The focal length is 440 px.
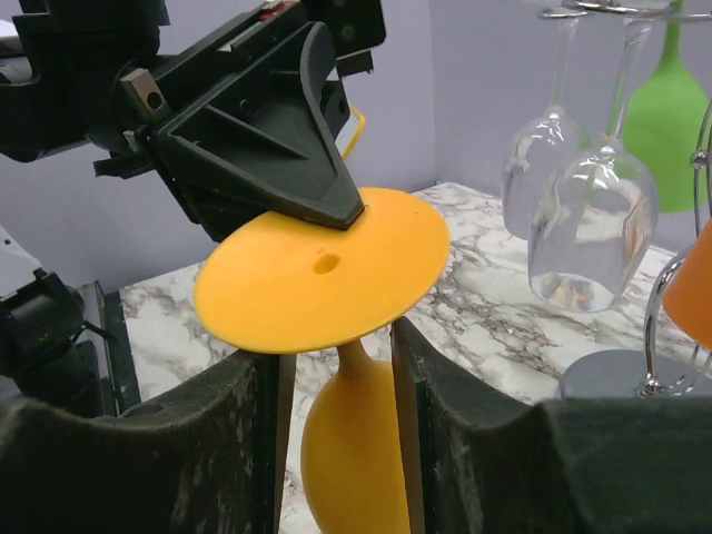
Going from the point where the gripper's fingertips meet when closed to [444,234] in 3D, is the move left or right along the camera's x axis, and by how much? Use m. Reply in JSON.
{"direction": "right", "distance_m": 0.029}

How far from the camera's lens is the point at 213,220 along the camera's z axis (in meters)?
0.188

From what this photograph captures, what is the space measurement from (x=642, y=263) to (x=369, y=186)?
0.505 meters

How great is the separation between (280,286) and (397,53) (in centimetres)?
88.2

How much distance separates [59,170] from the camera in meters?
0.651

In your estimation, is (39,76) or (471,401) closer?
(471,401)

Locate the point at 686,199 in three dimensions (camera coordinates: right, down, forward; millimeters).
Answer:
(265, -57, 348)

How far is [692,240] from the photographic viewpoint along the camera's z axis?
619 mm

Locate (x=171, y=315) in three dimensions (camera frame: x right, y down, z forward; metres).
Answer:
(-0.272, 0.065, 0.629)

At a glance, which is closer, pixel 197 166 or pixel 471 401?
pixel 471 401

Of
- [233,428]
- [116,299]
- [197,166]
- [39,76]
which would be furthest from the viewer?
[116,299]

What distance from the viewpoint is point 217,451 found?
68 millimetres

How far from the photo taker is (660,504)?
2.9cm

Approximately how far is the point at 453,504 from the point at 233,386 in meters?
0.047

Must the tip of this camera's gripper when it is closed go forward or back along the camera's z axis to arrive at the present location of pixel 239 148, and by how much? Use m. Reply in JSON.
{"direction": "forward", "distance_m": 0.020}

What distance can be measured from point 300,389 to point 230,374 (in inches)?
15.46

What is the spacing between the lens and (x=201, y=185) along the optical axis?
167 mm

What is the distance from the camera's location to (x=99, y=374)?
0.527 meters

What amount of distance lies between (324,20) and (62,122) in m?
0.160

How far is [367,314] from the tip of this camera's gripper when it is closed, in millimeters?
45

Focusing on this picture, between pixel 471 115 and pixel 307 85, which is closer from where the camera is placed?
pixel 307 85

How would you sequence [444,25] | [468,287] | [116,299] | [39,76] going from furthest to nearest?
1. [444,25]
2. [116,299]
3. [468,287]
4. [39,76]

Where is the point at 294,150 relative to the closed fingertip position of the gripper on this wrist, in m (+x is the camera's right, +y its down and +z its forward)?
(-0.018, -0.064, 0.012)

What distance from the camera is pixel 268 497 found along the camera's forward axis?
0.101 metres

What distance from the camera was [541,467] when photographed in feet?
0.109

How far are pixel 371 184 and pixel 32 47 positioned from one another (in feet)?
2.508

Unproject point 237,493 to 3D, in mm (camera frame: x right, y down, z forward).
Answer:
(-22, 40, 78)
